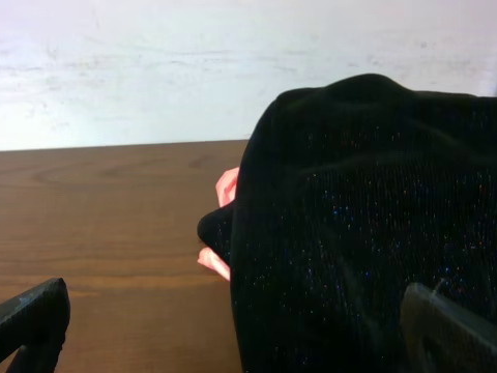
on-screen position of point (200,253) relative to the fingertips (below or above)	above
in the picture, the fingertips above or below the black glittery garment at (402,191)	below
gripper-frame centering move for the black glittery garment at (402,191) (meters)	0.120 right and 0.034 down
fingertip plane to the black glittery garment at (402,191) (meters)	0.148
